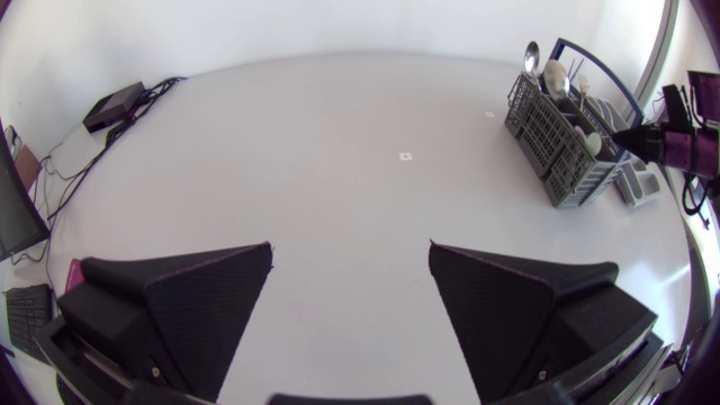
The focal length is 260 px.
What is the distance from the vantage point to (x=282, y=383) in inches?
7.58

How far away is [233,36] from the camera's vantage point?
52.7cm

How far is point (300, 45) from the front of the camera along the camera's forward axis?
57.7 centimetres

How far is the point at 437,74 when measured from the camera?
53.5 cm

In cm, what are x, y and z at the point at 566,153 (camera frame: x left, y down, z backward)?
(-33.0, -4.5, -28.2)

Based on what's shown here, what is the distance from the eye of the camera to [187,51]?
1.727 ft

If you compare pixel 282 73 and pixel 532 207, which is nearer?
pixel 532 207

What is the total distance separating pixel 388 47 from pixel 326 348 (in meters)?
0.660

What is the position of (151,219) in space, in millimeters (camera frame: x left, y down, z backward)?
(309, 57, -308)

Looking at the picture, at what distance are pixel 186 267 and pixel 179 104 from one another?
2.042 ft

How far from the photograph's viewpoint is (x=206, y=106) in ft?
1.580

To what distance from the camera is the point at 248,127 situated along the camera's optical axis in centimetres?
42.6

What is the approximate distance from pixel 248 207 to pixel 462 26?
0.672m

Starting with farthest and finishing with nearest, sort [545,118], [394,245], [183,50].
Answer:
[183,50]
[545,118]
[394,245]

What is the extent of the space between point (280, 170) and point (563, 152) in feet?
1.423

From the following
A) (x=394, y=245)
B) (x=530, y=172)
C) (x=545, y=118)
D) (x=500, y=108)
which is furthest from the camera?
(x=500, y=108)

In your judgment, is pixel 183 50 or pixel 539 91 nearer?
pixel 539 91

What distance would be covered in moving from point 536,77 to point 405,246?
14.83 inches

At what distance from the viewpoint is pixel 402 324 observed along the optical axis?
0.759 feet

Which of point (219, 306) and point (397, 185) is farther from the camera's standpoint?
point (397, 185)

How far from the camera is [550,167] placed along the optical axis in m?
0.316

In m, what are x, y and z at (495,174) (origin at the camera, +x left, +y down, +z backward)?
(-0.227, -0.013, -0.350)

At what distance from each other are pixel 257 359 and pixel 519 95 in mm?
554
